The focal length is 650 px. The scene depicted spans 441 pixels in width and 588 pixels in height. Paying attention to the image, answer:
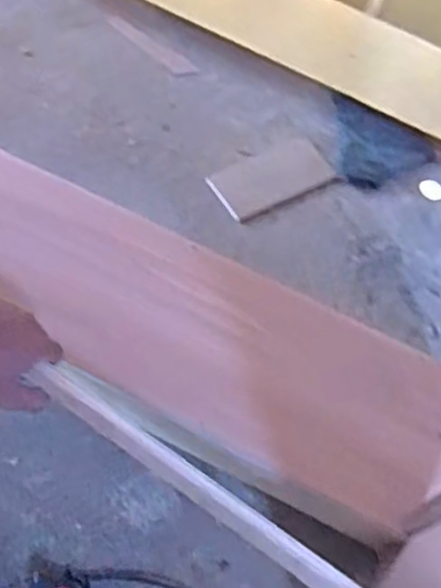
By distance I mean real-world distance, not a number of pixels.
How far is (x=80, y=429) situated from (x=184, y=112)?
64.4cm

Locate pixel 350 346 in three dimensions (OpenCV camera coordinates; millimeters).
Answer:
(181, 80, 929)

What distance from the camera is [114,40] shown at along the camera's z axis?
132.4 centimetres

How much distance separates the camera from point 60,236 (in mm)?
956

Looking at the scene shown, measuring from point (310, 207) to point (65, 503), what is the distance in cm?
65.4

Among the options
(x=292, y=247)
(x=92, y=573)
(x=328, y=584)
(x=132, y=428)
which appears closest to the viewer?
(x=328, y=584)

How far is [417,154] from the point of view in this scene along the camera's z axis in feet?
4.162

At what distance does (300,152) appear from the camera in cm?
123.4

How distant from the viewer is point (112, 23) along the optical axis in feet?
4.402

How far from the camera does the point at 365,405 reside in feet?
2.900

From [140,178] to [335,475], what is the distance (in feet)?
2.008

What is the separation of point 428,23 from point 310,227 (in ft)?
1.523

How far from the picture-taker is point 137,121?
1221mm

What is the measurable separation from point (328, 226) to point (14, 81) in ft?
2.031

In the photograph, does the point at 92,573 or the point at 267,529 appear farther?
the point at 92,573

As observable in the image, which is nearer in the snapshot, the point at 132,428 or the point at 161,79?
the point at 132,428

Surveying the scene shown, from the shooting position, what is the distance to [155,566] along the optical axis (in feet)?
2.636

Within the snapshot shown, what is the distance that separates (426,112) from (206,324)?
0.606m

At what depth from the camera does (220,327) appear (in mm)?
922

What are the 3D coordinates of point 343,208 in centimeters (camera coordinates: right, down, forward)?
(20.7, -13.5, 117.9)

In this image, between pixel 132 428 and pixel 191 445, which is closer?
pixel 132 428

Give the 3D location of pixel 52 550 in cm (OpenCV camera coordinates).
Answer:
(-22.0, 33.5, 78.9)

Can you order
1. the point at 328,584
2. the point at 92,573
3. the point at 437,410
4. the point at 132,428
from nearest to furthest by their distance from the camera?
1. the point at 328,584
2. the point at 132,428
3. the point at 92,573
4. the point at 437,410
